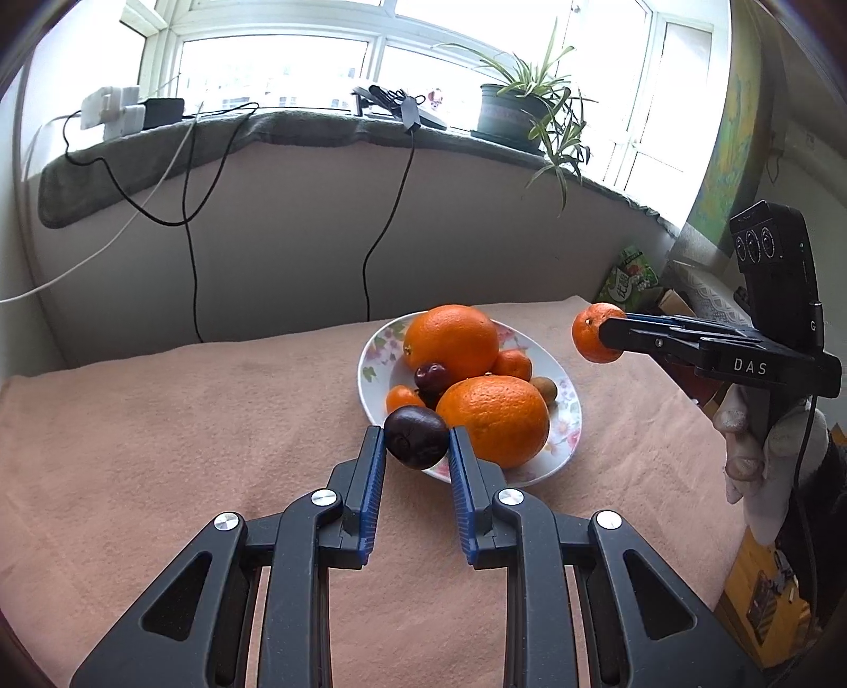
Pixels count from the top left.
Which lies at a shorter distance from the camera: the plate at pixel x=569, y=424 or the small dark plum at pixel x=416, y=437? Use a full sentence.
Of the plate at pixel x=569, y=424 and the small dark plum at pixel x=416, y=437, the shallower in depth is the small dark plum.
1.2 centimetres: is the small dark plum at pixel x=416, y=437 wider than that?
Yes
